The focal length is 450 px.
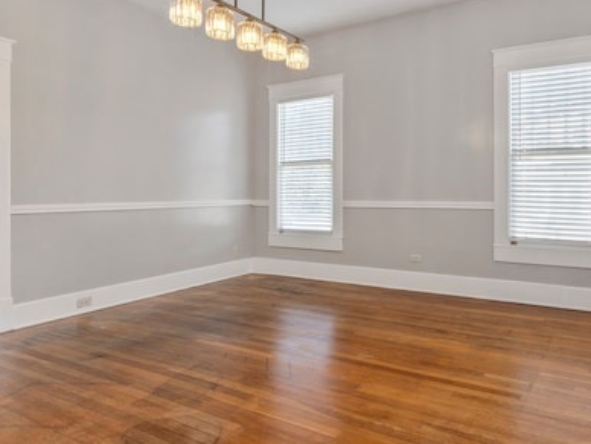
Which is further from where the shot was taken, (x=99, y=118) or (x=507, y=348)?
(x=99, y=118)

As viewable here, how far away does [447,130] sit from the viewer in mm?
4376

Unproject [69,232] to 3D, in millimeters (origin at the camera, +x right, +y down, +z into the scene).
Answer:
(-1921, 69, 4334)

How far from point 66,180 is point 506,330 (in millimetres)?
3863

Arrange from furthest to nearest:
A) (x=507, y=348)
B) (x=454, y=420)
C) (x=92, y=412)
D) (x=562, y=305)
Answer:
1. (x=562, y=305)
2. (x=507, y=348)
3. (x=92, y=412)
4. (x=454, y=420)

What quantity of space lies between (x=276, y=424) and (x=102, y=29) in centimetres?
385

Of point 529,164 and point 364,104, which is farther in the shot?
point 364,104

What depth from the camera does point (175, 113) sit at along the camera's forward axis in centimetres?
503

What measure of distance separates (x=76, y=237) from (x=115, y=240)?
35 cm

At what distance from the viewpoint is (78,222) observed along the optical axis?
4382 millimetres

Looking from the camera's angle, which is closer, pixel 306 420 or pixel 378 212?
pixel 306 420

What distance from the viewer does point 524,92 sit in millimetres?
3858

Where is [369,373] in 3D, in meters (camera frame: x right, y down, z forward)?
(0.45, 0.88, 2.72)

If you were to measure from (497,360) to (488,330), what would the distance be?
61 centimetres

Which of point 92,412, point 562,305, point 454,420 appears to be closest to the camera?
point 454,420

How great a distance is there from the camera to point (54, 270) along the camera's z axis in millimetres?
4255

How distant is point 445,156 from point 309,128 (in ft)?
5.72

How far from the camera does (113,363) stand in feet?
10.4

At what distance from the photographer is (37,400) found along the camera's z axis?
2.69 metres

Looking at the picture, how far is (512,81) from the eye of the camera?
3914 mm

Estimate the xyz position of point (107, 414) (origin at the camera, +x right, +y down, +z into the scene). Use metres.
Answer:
(-0.89, 0.92, 2.47)

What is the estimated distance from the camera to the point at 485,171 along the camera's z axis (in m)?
4.16

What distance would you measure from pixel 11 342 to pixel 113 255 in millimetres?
1156
